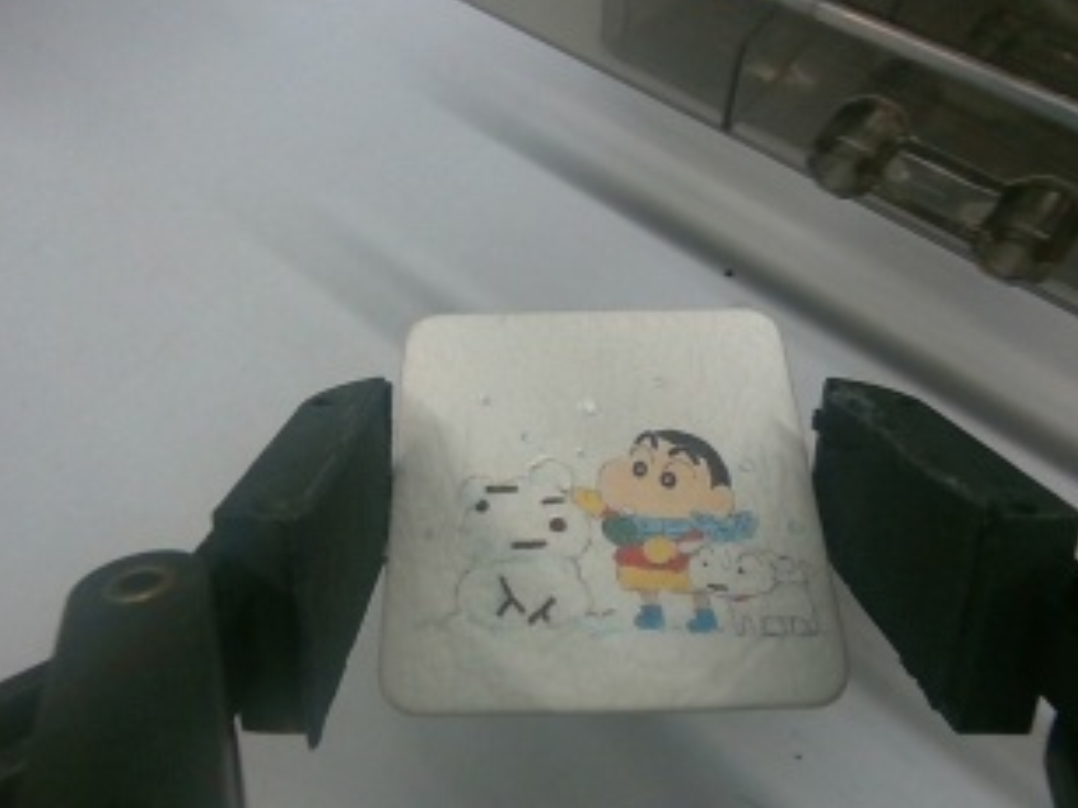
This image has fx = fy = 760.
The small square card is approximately five centimetres in width.
